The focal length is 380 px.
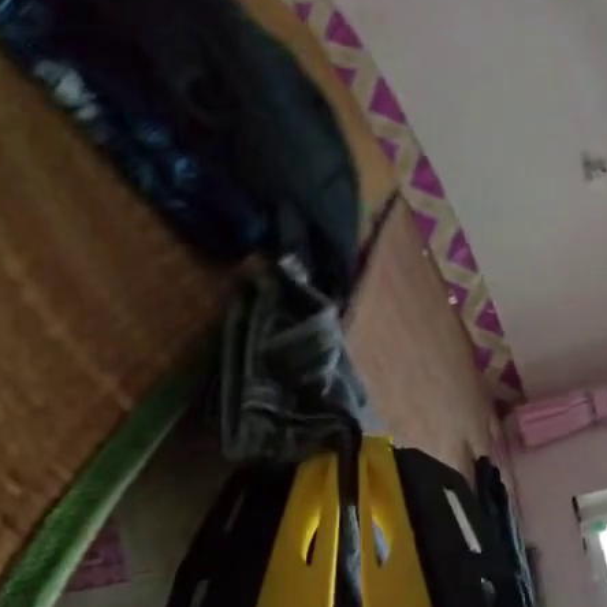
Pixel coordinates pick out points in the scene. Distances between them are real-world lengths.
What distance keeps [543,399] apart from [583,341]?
1.555ft

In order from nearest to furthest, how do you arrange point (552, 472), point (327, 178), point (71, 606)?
point (71, 606) < point (327, 178) < point (552, 472)

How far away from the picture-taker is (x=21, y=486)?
0.424 feet

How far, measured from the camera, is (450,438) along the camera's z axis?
31.52 inches

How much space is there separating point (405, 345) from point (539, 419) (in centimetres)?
181.1

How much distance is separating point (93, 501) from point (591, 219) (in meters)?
2.42

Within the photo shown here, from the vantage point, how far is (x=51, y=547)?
124 millimetres

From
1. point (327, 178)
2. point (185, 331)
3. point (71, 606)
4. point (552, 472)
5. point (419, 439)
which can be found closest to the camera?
point (71, 606)

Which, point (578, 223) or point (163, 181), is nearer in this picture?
point (163, 181)

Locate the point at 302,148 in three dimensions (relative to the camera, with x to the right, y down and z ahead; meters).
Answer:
(-0.003, -0.139, 0.343)

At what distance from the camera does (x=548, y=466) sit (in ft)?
5.96

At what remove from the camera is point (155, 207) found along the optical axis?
287mm

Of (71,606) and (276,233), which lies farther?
(276,233)

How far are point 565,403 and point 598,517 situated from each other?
720 mm

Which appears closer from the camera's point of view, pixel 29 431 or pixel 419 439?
pixel 29 431

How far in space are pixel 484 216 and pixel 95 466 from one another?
219.8 cm

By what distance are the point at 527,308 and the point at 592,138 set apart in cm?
106.4

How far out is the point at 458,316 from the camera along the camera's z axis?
210.6 centimetres

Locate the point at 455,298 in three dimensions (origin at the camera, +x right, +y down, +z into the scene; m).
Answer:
(0.879, -0.059, 2.182)

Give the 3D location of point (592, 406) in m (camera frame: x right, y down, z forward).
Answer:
(1.732, 0.510, 1.850)

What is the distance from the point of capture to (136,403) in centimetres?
20.3

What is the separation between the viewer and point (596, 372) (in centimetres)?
208.2

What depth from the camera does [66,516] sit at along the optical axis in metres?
0.14
